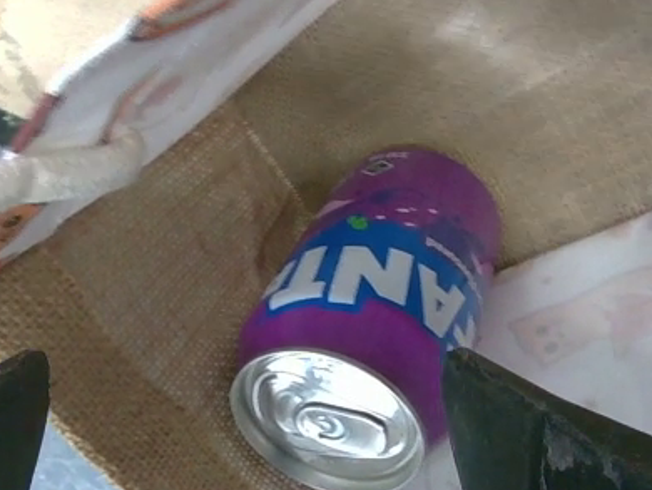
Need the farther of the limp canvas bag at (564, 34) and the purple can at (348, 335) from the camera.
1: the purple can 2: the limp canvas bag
2
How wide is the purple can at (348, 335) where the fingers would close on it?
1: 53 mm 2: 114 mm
1
